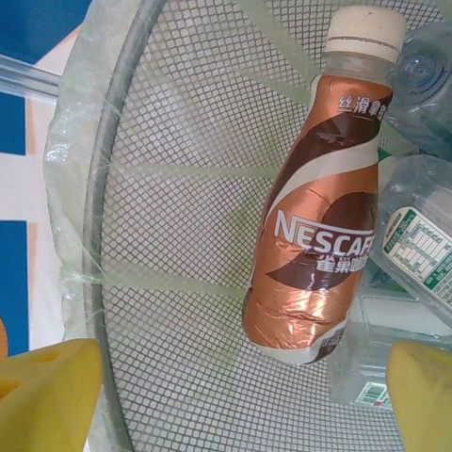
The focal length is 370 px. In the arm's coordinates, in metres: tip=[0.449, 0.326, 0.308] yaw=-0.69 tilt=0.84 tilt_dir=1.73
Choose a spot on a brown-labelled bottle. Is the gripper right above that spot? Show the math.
Brown-labelled bottle: at (316, 245)
Spot straight below the gripper: (411, 297)
Gap right in the image ~ -0.019 m
Gap up in the image ~ 0.029 m
Image right, in the arm's axes = (cos(yaw), sin(yaw)) = (cos(-0.69), sin(-0.69)) = (0.771, -0.637)
Image up, in the arm's axes = (-sin(yaw), cos(yaw)) = (0.637, 0.771)
Move = gap right * image right + gap up * image up = -0.019 * (0.771, -0.637) + 0.029 * (0.637, 0.771) = (0.004, 0.034) m
New position = tip + move = (0.449, 0.326) + (0.004, 0.034) = (0.453, 0.360) m
Distance to move = sqrt(0.004**2 + 0.034**2) = 0.034 m
Lined up (within 0.02 m)? 0.034 >= 0.02, so no
